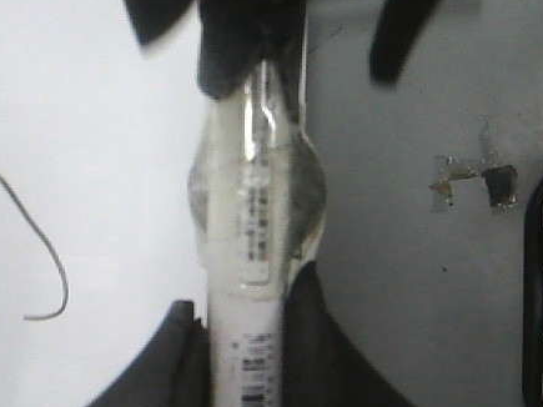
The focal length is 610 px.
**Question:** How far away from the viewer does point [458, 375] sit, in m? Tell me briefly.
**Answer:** Around 1.018 m.

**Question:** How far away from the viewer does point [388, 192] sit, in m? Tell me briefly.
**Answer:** Around 1.149 m.

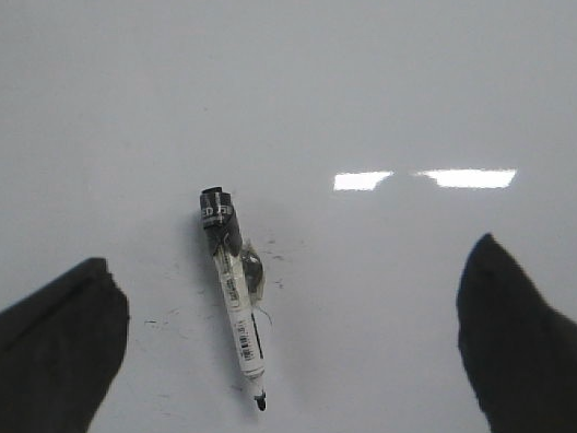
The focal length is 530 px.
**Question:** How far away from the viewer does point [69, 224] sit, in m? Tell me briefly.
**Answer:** Around 0.356 m.

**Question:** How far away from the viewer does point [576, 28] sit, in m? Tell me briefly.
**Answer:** Around 0.350 m.

